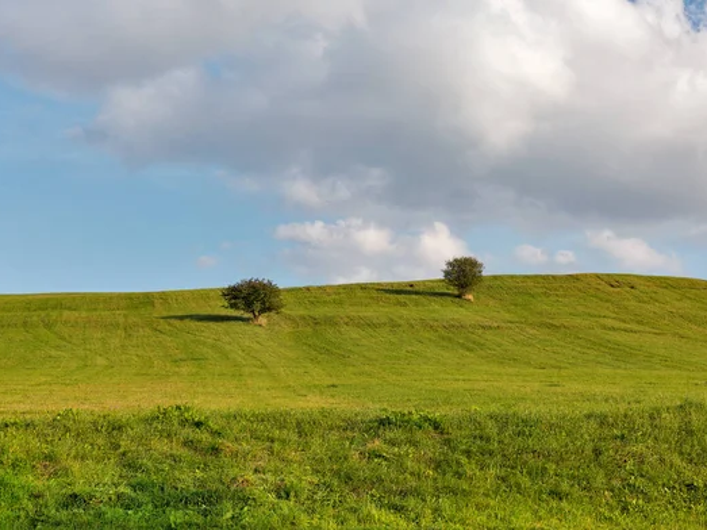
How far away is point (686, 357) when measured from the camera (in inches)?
2248

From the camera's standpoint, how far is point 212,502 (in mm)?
12041

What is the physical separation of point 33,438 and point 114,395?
19.6 meters

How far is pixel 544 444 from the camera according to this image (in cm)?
1492

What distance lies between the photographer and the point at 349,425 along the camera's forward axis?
16.3 m

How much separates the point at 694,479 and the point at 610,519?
279cm

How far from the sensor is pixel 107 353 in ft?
194

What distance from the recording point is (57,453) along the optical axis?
14.2m

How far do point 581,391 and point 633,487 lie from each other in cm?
1999

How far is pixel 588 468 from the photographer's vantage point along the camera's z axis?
14.1m

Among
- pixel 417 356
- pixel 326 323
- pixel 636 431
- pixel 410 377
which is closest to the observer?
pixel 636 431

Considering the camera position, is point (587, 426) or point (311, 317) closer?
point (587, 426)

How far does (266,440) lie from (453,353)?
151 ft

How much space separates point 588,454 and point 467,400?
47.2 ft

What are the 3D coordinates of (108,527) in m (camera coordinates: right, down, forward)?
(-3.82, 4.11, 10.99)

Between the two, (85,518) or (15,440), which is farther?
(15,440)

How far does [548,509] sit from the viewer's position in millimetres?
12518

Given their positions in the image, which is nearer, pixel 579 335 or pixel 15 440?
pixel 15 440

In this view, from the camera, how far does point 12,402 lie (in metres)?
30.4

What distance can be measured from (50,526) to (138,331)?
60939 millimetres

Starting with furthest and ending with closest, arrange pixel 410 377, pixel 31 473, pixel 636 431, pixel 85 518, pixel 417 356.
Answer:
1. pixel 417 356
2. pixel 410 377
3. pixel 636 431
4. pixel 31 473
5. pixel 85 518

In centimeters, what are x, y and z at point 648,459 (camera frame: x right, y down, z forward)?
(617, 406, 1447)

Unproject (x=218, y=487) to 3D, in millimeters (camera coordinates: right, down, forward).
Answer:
(-2406, 3963, 12494)
